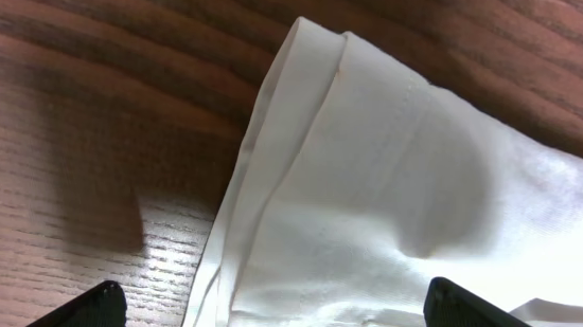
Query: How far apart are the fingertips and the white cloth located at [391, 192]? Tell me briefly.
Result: 5.3 cm from the fingertips.
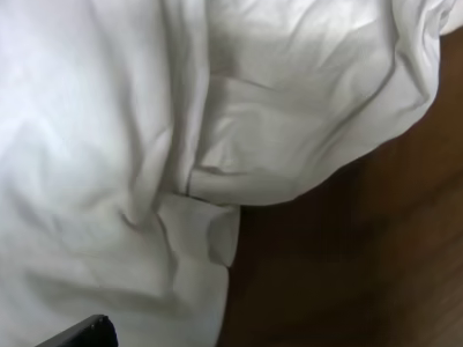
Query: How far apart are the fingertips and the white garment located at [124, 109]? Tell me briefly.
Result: 12.8 cm from the fingertips.
